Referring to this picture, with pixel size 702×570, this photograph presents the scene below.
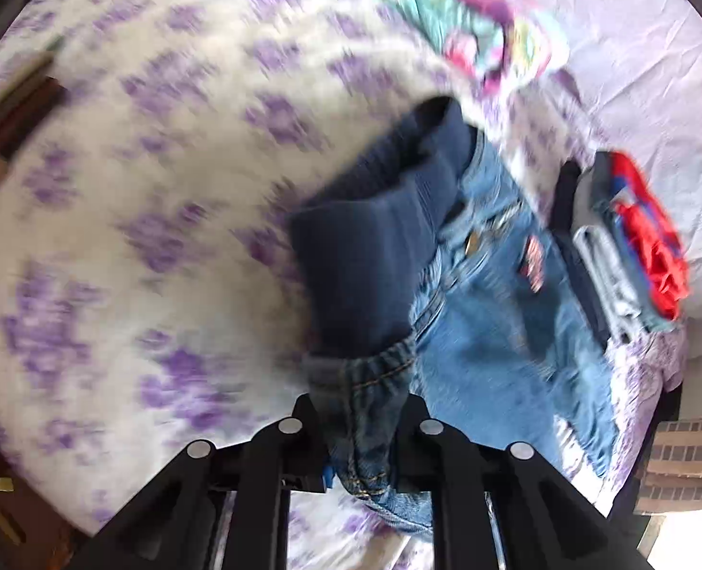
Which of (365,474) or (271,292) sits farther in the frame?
(271,292)

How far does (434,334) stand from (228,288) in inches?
4.58

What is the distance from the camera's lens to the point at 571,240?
0.276 meters

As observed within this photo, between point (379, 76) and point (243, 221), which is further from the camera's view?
point (379, 76)

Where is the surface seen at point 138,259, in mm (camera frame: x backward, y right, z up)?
(-120, -107, 14)

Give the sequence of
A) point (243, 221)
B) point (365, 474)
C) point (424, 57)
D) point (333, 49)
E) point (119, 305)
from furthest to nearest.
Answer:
point (424, 57) > point (333, 49) > point (243, 221) > point (119, 305) > point (365, 474)

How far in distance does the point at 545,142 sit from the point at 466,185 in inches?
13.34

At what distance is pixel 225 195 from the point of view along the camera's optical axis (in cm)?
14.6

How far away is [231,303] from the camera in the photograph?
13.8cm

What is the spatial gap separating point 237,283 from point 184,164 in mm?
77

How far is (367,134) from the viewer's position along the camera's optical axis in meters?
0.189

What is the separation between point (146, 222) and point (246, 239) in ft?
0.187

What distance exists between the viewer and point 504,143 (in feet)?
0.931

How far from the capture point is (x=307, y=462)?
0.067m

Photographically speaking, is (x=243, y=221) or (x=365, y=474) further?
(x=243, y=221)

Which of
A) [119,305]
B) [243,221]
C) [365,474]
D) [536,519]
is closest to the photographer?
[536,519]

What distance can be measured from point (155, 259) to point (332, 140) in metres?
0.130

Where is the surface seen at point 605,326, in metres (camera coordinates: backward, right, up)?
(-0.318, 0.380, -0.057)

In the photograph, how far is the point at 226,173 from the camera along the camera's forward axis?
0.484 ft

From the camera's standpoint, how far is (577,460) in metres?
0.287

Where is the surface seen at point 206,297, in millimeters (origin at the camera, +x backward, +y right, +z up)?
(-133, -71, -6)

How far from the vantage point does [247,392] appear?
0.440 feet

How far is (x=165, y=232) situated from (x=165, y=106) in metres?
0.090
